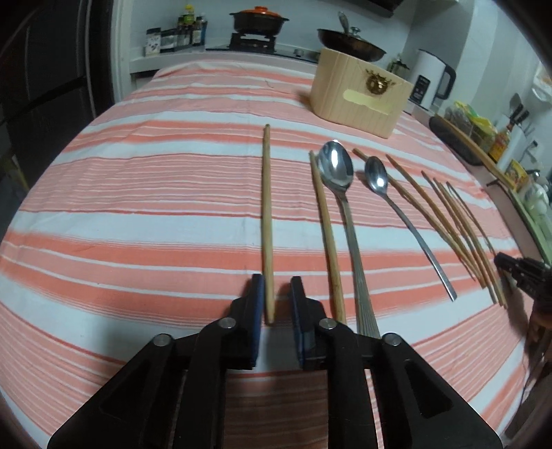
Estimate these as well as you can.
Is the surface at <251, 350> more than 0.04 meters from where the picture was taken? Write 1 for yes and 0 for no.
1
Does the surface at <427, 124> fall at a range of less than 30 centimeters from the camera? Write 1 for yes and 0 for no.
0
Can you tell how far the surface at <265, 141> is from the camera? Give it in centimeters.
21.2
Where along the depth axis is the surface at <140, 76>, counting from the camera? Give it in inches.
17.1
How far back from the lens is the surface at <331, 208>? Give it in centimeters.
16.7
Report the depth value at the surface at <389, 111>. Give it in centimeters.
27.2
